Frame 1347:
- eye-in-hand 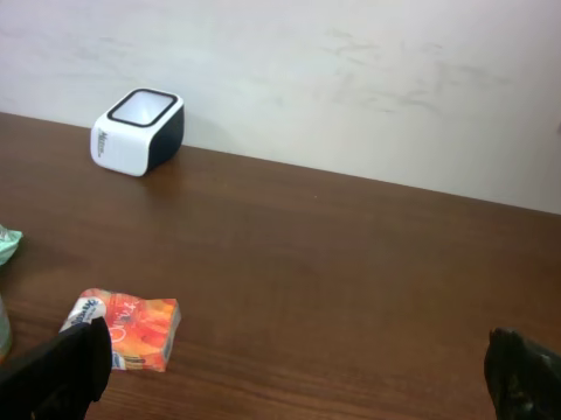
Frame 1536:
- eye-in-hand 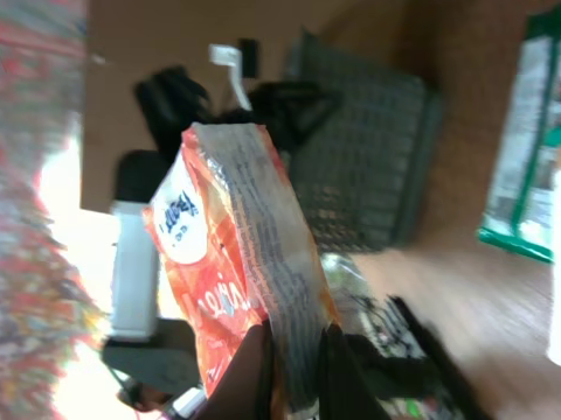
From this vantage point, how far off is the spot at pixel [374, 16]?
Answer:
1.035 metres or so.
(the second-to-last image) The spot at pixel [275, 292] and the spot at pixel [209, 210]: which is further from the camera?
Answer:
The spot at pixel [209, 210] is further.
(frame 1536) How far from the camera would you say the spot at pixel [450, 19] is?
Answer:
Approximately 0.708 metres.
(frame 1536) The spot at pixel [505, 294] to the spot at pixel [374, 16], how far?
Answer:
About 0.851 metres, straight-line.
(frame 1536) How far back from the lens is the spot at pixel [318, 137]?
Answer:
It's 0.649 metres away.
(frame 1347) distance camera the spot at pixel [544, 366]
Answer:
The camera is 0.072 metres from the spot at pixel [544, 366].
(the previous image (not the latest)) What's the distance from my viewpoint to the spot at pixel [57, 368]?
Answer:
Its depth is about 0.080 metres.
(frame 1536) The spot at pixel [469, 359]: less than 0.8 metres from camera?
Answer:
yep
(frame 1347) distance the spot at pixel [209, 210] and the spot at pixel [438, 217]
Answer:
Roughly 0.321 metres in a straight line.
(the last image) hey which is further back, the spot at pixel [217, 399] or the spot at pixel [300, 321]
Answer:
The spot at pixel [300, 321], it's more distant.
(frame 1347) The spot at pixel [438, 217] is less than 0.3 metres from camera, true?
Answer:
nope
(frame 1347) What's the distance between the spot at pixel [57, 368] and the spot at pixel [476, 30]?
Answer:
Straight line: 0.592 metres.
